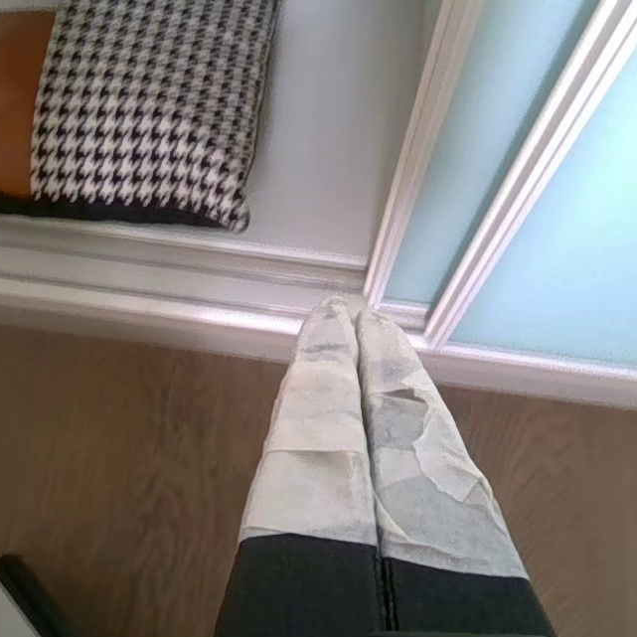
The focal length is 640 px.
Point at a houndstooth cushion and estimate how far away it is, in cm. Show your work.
Pixel: (149, 97)
Edge pixels: (39, 93), (257, 115)
Size in the image = √((257 - 39)² + (115 - 93)²) = 219 px
Physical size ≈ 22.8 cm
Distance = focal length · physical size / size in the image = 640 · 22.8 / 219 = 66.6 cm
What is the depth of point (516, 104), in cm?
41.9
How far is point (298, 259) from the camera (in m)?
0.75
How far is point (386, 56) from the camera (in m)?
0.85
